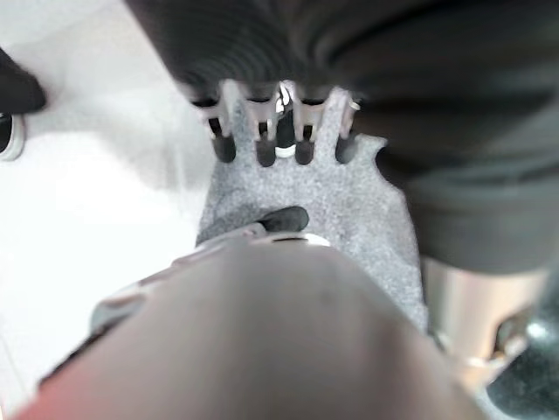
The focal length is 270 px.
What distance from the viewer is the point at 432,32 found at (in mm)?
44

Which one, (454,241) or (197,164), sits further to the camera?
(197,164)

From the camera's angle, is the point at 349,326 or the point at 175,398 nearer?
the point at 175,398

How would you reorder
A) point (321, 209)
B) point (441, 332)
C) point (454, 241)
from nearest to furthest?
point (454, 241)
point (441, 332)
point (321, 209)

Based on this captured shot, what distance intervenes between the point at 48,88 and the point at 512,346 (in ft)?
3.134

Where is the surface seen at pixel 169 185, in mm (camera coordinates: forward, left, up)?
(667, 281, 96)

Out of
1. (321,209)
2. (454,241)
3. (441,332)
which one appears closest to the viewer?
(454,241)

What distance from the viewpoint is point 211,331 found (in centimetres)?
10.8

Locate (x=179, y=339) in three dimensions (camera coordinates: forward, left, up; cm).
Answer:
(10.2, 3.9, -4.3)

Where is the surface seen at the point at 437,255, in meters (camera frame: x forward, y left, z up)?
(0.080, -0.044, -0.009)

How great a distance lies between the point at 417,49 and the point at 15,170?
0.949 meters

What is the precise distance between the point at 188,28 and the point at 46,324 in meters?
0.899

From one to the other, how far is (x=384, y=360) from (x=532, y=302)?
0.049 meters

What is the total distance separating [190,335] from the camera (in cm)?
10.5

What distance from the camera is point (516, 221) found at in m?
0.063

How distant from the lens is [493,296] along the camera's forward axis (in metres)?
0.081

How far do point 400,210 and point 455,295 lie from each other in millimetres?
596

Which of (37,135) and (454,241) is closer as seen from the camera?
(454,241)

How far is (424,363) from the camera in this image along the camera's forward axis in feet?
0.325

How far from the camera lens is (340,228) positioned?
2.116 ft

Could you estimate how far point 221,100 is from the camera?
139mm

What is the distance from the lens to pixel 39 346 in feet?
2.271

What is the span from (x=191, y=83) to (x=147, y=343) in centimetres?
9.4
